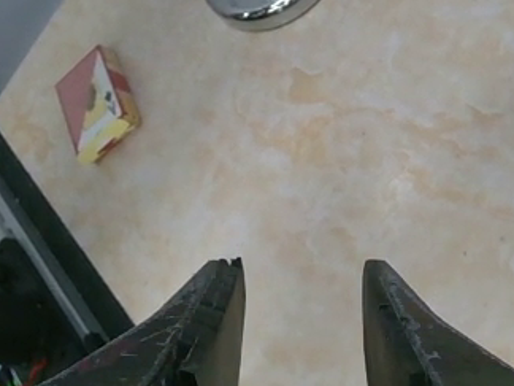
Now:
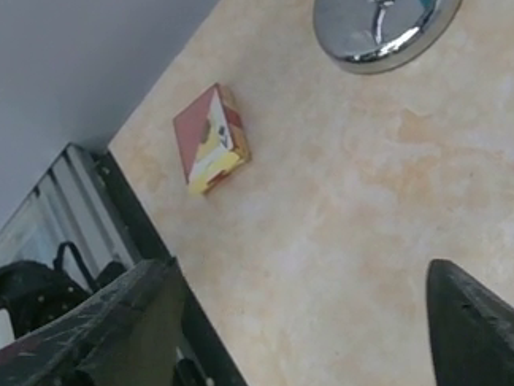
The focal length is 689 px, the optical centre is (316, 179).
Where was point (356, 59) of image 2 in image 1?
[244, 16]
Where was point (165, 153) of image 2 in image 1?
[51, 121]
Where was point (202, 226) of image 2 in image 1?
[96, 196]
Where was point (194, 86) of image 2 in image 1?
[75, 48]
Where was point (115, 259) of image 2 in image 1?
[7, 235]
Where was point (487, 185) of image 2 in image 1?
[379, 144]
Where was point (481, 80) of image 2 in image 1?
[369, 37]
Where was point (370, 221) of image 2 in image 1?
[267, 185]
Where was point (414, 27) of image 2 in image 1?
out of view
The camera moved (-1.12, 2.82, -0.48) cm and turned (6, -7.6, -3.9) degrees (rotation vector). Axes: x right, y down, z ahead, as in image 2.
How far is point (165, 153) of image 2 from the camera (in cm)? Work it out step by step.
In image 1: (51, 121)
Lens distortion: small
Without the rotation = (51, 121) rotated by (-6, 7.6, 3.9) degrees = (154, 180)
Disparity in y = 180 − 153 = 27 px
Pixels from centre = 180 − 179 = 1 px
Depth = (focal length × move down − pixels from centre × move ahead) / disparity = (689 × 2.82 − 1 × (-0.48)) / 27 = (1942.98 − (-0.48)) / 27 = 1943.46 / 27 = 72.0 cm
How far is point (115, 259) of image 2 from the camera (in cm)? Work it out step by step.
In image 1: (7, 235)
Lens distortion: small
Without the rotation = (7, 235) rotated by (-6, 7.6, 3.9) degrees = (103, 287)
Disparity in y = 287 − 259 = 28 px
Pixels from centre = 287 − 179 = 108 px
Depth = (focal length × move down − pixels from centre × move ahead) / disparity = (689 × 2.82 − 108 × (-0.48)) / 28 = (1942.98 − (-51.84)) / 28 = 1994.82 / 28 = 71.2 cm
